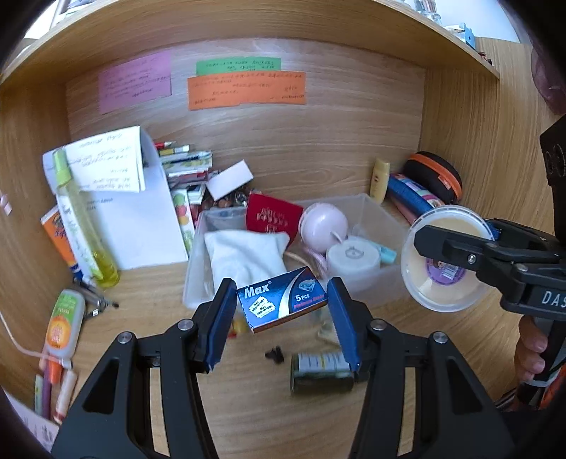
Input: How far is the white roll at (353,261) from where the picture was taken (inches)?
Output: 9.0 in.
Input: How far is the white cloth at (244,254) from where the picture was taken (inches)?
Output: 9.5 in.
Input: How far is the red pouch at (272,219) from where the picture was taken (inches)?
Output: 11.5 in.
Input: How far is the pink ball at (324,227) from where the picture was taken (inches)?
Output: 10.2 in.
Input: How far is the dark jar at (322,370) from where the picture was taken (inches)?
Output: 5.7 in.
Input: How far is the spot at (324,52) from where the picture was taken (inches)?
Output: 11.9 in.
